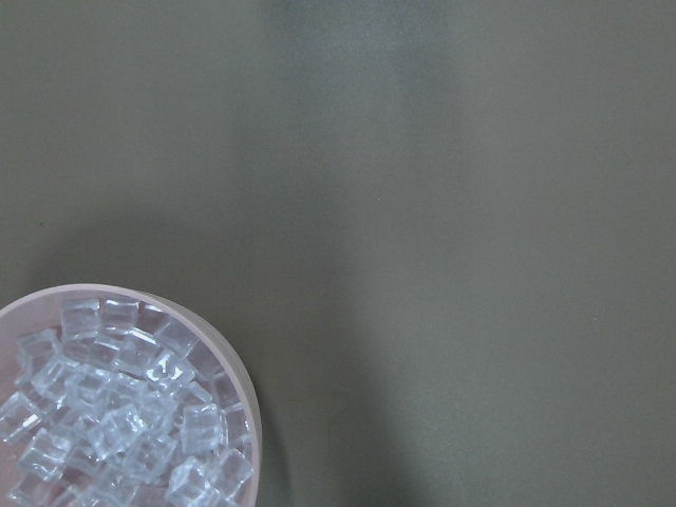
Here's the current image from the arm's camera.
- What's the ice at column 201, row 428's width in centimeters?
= 2.7
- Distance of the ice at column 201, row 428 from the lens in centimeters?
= 31.7
